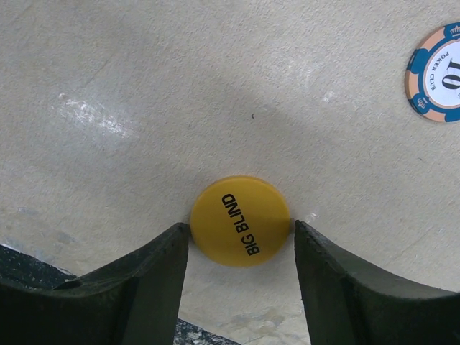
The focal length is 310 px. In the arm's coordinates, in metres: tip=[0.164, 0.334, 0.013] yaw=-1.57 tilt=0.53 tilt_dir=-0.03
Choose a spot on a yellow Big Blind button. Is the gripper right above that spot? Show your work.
Yellow Big Blind button: at (241, 215)
Spot straight below the gripper: (240, 232)
Error right in the picture ≈ 0.000 m
Error up in the picture ≈ 0.008 m
Picture right, in the arm's axes = (cos(yaw), sin(yaw)) = (cos(-1.57), sin(-1.57)) = (0.001, -1.000)
Picture up, in the arm's axes = (-sin(yaw), cos(yaw)) = (1.000, 0.001)
Move = error right × picture right + error up × picture up = 0.000 × (0.001, -1.000) + 0.008 × (1.000, 0.001) = (0.008, 0.000) m
New position = tip + move = (0.164, 0.334) + (0.008, 0.000) = (0.172, 0.334) m
Distance to move = √(0.008² + 0.000²) = 0.008 m
Lined up (within 0.02 m)? 0.008 < 0.02, so yes
